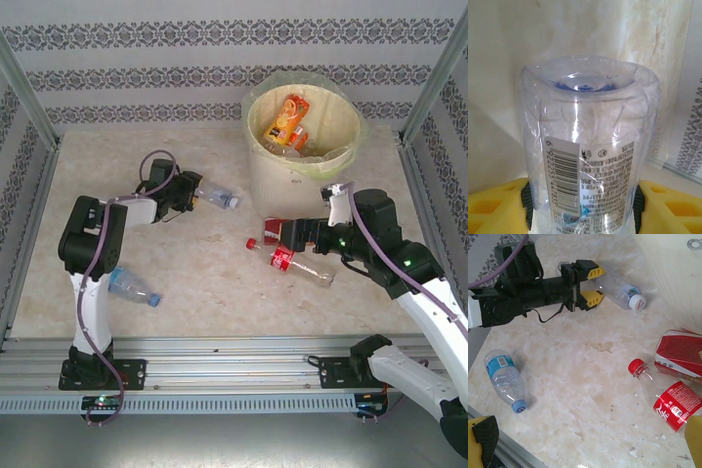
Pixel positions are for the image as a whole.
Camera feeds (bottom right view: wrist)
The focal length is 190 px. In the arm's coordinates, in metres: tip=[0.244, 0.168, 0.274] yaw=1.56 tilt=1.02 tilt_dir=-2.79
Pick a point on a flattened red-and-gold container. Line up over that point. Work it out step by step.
Flattened red-and-gold container: pixel (697, 358)
Going straight down, the gripper lands at: (675, 442)
Error right in the image ≈ 0.059 m
Error up in the image ≈ 0.102 m
Image right, in the arm's axes = (cos(yaw), sin(yaw)) = (cos(1.56), sin(1.56)) = (0.011, 1.000)
Image up, in the arm's axes = (-sin(yaw), cos(yaw)) = (-1.000, 0.011)
Move = error right * image right + error up * image up = 0.059 * (0.011, 1.000) + 0.102 * (-1.000, 0.011) = (-0.101, 0.060) m
Target = tip + move = (0.244, 0.168) + (-0.101, 0.060) = (0.143, 0.228) m
Distance to move = sqrt((-0.101)^2 + 0.060^2) = 0.117 m
Lined up before moving (within 0.02 m)? 0.117 >= 0.02, so no
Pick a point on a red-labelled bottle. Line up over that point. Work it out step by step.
Red-labelled bottle: pixel (668, 400)
Going straight down, the gripper lands at: (675, 442)
Error right in the image ≈ 0.010 m (measured in the arm's xy plane; from this camera angle, the point appears left of the landing spot)
Error up in the image ≈ 0.052 m
Image right, in the arm's axes = (cos(yaw), sin(yaw)) = (cos(1.56), sin(1.56)) = (0.011, 1.000)
Image up, in the arm's axes = (-sin(yaw), cos(yaw)) = (-1.000, 0.011)
Move = error right * image right + error up * image up = 0.010 * (0.011, 1.000) + 0.052 * (-1.000, 0.011) = (-0.052, 0.011) m
Target = tip + move = (0.244, 0.168) + (-0.052, 0.011) = (0.192, 0.179) m
Distance to move = sqrt((-0.052)^2 + 0.011^2) = 0.053 m
Lined up before moving (within 0.02 m)? 0.053 >= 0.02, so no
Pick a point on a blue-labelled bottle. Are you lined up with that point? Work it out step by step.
Blue-labelled bottle: pixel (505, 377)
Going straight down, the gripper lands at: (675, 442)
Error right in the image ≈ -0.363 m
Error up in the image ≈ 0.154 m
Image right, in the arm's axes = (cos(yaw), sin(yaw)) = (cos(1.56), sin(1.56)) = (0.011, 1.000)
Image up, in the arm's axes = (-sin(yaw), cos(yaw)) = (-1.000, 0.011)
Move = error right * image right + error up * image up = -0.363 * (0.011, 1.000) + 0.154 * (-1.000, 0.011) = (-0.158, -0.361) m
Target = tip + move = (0.244, 0.168) + (-0.158, -0.361) = (0.086, -0.193) m
Distance to move = sqrt((-0.158)^2 + (-0.361)^2) = 0.394 m
Lined up (within 0.02 m)? 0.394 >= 0.02, so no
